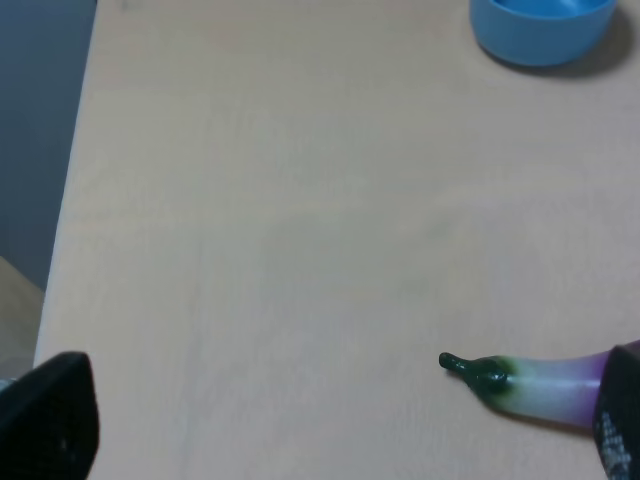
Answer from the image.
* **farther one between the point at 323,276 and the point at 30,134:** the point at 30,134
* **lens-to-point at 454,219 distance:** 0.435 meters
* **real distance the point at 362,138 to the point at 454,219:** 0.108 meters
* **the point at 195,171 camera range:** 0.490 meters
